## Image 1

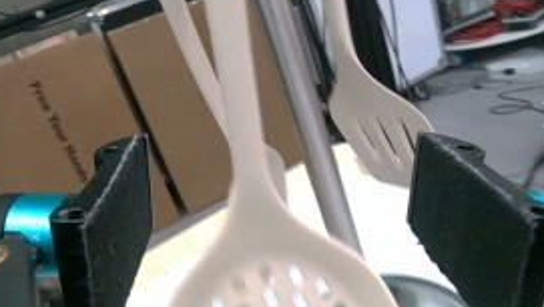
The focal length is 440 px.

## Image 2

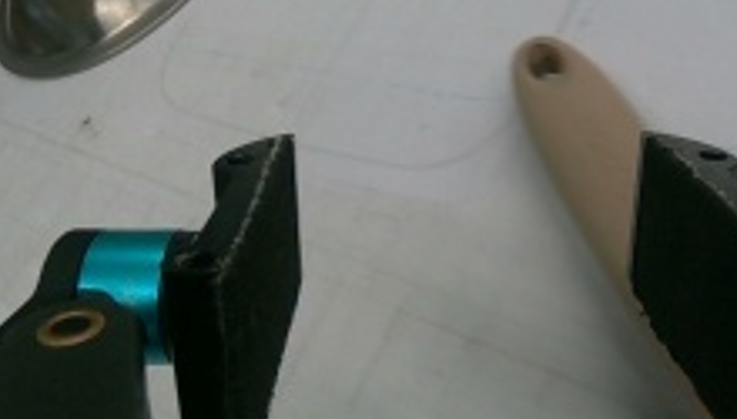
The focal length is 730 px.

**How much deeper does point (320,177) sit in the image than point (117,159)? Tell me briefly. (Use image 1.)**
17.3 cm behind.

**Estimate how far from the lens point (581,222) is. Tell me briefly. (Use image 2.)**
That's 15.5 cm.

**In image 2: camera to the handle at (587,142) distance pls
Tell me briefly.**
15.7 cm, roughly.

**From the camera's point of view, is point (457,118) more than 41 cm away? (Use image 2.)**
no

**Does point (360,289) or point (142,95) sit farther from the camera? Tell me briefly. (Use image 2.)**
That's point (142,95).

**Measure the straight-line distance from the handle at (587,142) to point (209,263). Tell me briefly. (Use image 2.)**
About 10.6 cm apart.

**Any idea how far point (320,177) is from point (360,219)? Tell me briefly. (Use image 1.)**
Around 22.3 cm, point to point.

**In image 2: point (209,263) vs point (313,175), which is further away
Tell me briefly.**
Farther: point (313,175)

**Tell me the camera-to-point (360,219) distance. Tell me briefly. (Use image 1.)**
It's about 46.7 cm away.

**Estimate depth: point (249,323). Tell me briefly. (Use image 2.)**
8.1 cm.

